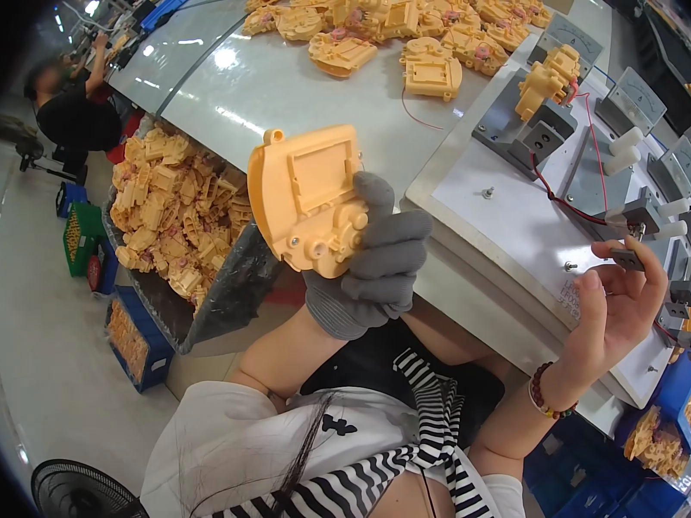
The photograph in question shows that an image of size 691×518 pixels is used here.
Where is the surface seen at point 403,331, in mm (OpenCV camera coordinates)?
(85, 109, 379)

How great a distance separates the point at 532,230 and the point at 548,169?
6.5cm

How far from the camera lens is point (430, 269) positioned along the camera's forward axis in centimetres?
25.4

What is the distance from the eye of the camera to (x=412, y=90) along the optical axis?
0.26 m

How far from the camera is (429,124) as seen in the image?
0.883 ft

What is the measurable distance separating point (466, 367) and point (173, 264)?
2.046 feet

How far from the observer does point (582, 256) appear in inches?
6.53

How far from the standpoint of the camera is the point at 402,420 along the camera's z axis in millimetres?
267

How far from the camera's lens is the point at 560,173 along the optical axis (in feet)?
0.57

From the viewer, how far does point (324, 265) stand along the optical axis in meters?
0.17

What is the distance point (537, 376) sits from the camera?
19.4 cm

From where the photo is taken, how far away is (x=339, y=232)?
17.0cm

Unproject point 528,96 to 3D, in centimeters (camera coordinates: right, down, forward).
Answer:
(12.8, -12.2, 13.0)

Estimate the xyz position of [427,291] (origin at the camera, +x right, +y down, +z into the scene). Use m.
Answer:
(0.082, 0.032, 0.256)
